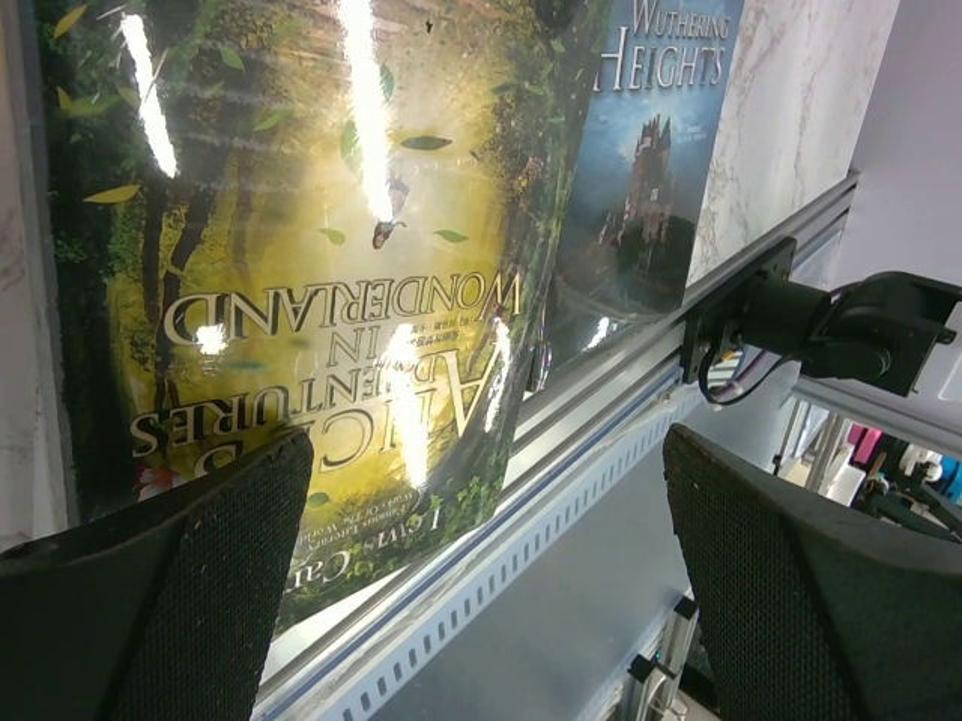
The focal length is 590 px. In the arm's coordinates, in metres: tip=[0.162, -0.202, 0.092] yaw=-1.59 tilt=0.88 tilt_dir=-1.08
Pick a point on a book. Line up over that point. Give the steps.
Book: at (305, 199)
Going straight down, the gripper lands at: (394, 386)
Error right in the picture ≈ -0.021 m
Error up in the picture ≈ 0.058 m
Picture right, in the arm's axes = (cos(yaw), sin(yaw)) = (cos(-1.59), sin(-1.59)) = (-0.019, -1.000)
Picture up, in the arm's axes = (-sin(yaw), cos(yaw)) = (1.000, -0.019)
Move = error right * picture right + error up * picture up = -0.021 * (-0.019, -1.000) + 0.058 * (1.000, -0.019) = (0.058, 0.020) m
Goal = tip + move = (0.162, -0.202) + (0.058, 0.020) = (0.220, -0.182) m
Length of the move = sqrt(0.058^2 + 0.020^2) = 0.061 m
Already lined up (within 0.02 m)? 0.061 >= 0.02, so no
